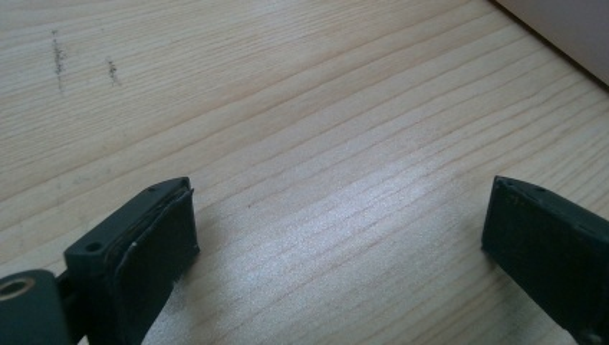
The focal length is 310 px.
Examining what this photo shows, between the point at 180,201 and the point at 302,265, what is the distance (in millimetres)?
45

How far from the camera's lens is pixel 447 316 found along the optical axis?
0.311 feet

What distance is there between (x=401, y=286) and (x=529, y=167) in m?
0.068

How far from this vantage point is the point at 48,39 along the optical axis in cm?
14.5

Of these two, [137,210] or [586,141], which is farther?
[586,141]

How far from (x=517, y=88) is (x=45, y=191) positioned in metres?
0.191

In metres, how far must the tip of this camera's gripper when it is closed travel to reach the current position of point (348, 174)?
0.009

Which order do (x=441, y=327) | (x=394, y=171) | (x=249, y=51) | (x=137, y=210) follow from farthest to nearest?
(x=249, y=51) → (x=394, y=171) → (x=441, y=327) → (x=137, y=210)

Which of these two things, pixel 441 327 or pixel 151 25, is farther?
pixel 151 25

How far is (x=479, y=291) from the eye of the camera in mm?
98

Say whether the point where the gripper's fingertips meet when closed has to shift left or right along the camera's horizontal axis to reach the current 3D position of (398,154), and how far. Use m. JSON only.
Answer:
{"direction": "right", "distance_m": 0.026}

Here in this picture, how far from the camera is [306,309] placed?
9.6cm

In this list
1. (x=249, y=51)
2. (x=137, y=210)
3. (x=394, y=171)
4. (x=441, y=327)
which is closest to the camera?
(x=137, y=210)

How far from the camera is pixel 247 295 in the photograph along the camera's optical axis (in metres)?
0.098

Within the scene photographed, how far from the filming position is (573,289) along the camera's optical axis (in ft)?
0.215

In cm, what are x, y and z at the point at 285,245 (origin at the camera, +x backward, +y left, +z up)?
(-10.4, 0.7, -2.4)

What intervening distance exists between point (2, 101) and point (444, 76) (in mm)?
187

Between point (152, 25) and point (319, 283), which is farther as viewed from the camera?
point (152, 25)

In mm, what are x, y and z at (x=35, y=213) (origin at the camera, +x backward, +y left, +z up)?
(-109, 95, -14)

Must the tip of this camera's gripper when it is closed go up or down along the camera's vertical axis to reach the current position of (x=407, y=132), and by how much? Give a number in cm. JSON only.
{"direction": "up", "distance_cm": 2.3}

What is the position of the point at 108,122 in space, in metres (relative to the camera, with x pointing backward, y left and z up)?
(-0.125, 0.079, 0.020)

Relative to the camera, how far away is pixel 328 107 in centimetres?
12.7

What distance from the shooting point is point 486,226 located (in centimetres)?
8.9

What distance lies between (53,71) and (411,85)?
0.157 metres

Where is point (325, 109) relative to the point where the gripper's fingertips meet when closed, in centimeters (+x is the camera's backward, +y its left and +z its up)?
(-1.3, 0.1, 3.3)

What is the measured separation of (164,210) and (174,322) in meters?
0.045

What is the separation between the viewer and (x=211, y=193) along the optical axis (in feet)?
0.368
